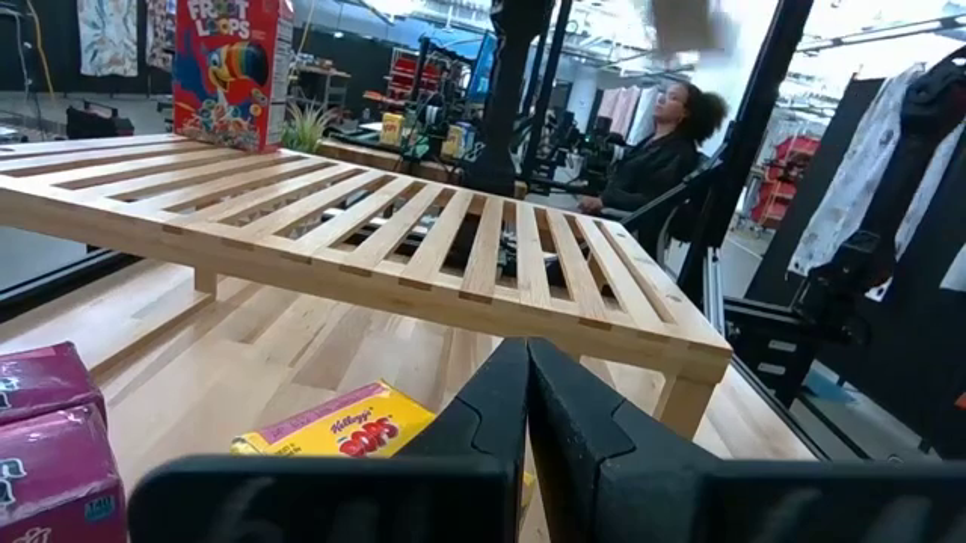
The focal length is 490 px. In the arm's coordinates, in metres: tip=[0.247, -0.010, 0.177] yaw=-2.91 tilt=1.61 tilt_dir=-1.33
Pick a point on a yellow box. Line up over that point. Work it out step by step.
Yellow box: at (340, 430)
Spot straight below the gripper: below the picture
Offset right in the picture ≈ -0.053 m
Offset up in the picture ≈ 0.062 m
Picture right, in the arm's axes = (cos(yaw), sin(yaw)) = (cos(-2.91), sin(-2.91)) = (-0.973, -0.230)
Picture up, in the arm's axes = (-sin(yaw), cos(yaw)) = (0.230, -0.973)
Move = offset right * picture right + offset up * picture up = -0.053 * (-0.973, -0.230) + 0.062 * (0.230, -0.973) = (0.066, -0.048) m
Goal = tip + move = (0.247, -0.010) + (0.066, -0.048) = (0.313, -0.058) m
Length of the move = sqrt(0.066^2 + (-0.048)^2) = 0.082 m
Lined up already (within 0.02 m)? 0.082 >= 0.02, so no
